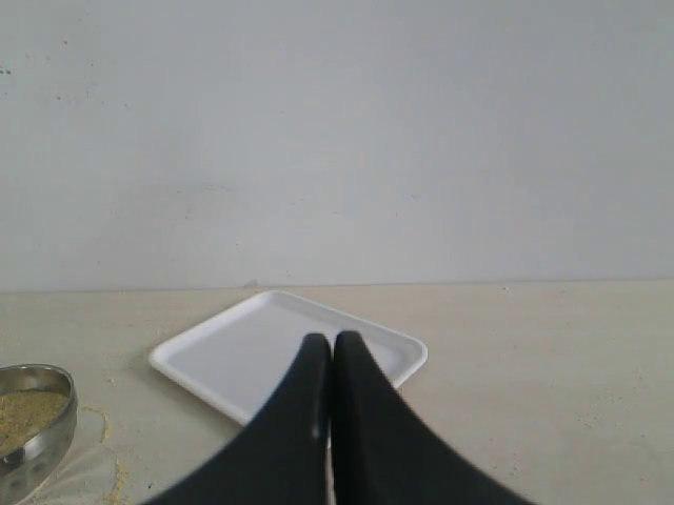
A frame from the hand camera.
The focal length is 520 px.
Query: What's the range from the camera to the spot at <246, 355>? In cm, please.
Result: 57.0 cm
Query: For the log: distance between the spot at <617, 304> and the spot at <159, 264>? In cm, please.
Result: 59.4 cm
Query: Is the spot at <617, 304> nearer than 120 cm to the camera or not? (Y/N)
Result: Y
Query: Distance of the spot at <300, 49> from the lens? In cm, please.
Result: 60.9 cm
Query: please estimate depth for the spot at <273, 43>
In cm, please.
Result: 61.0 cm
Query: Which one's nearer, the spot at <442, 470> or the spot at <354, 256>?
Result: the spot at <442, 470>
Query: Quick one: depth of the spot at <159, 264>? In cm, please.
Result: 73.8 cm
Query: What is the true 3D distance from the spot at <300, 49> to the spot at <442, 470>? In cm, please.
Result: 59.5 cm
